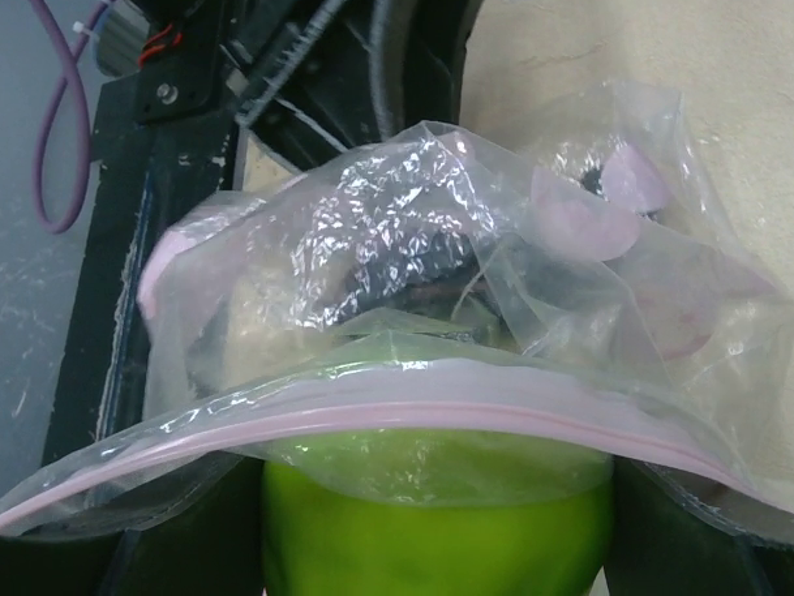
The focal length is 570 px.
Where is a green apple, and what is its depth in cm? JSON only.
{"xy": [440, 540], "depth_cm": 9.3}
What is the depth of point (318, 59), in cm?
20.1
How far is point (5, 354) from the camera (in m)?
0.380
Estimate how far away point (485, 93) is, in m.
0.297
